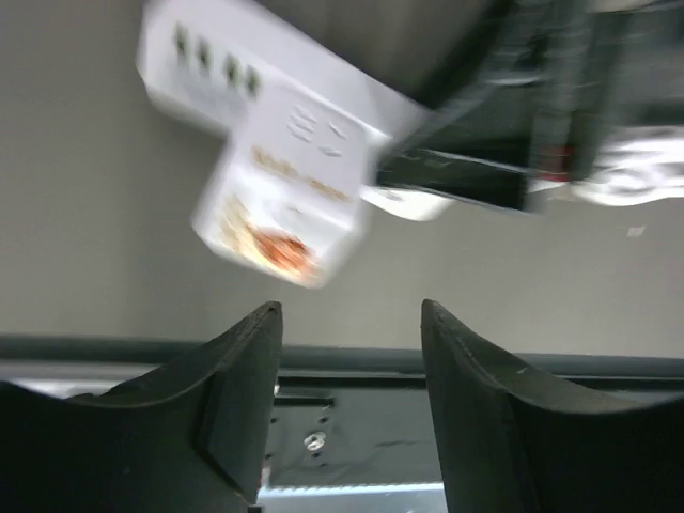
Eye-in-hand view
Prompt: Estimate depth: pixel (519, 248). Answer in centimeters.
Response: 30.7

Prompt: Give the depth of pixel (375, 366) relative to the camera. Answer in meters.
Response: 0.338

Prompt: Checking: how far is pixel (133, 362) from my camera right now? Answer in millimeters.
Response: 300

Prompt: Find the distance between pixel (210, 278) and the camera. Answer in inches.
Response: 10.9

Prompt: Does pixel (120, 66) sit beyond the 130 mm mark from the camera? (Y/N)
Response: Y

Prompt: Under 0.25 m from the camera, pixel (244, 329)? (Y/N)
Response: Y

